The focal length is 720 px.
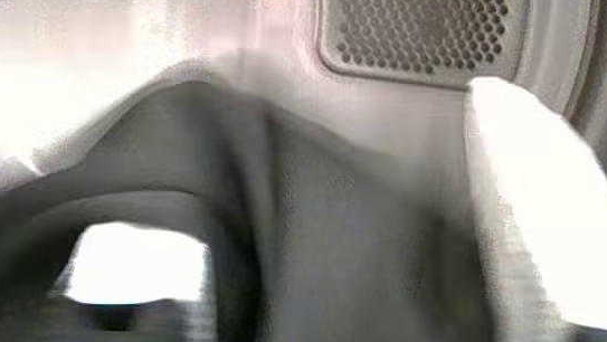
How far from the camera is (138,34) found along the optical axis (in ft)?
1.952

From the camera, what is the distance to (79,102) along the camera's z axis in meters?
0.597

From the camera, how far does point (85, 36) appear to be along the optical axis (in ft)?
1.940

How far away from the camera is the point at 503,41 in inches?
21.18

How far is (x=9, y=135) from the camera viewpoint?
0.588 meters

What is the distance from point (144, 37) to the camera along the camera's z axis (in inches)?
23.47

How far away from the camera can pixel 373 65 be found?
1.870 feet

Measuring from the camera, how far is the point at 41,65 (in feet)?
1.933
